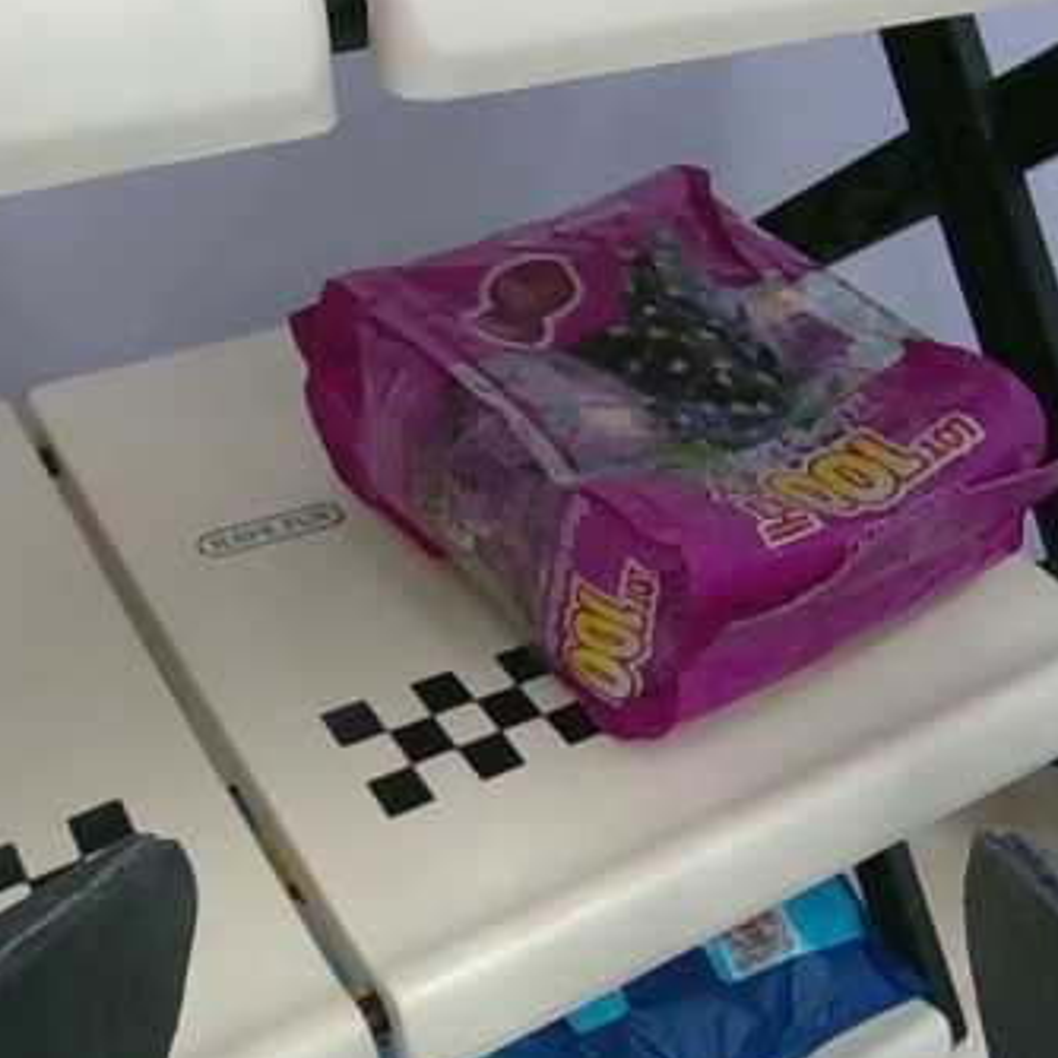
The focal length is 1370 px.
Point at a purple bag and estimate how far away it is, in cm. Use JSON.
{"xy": [717, 467], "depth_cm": 32.2}
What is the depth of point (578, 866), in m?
0.30
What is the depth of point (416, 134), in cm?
49.9
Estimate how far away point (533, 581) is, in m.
0.32
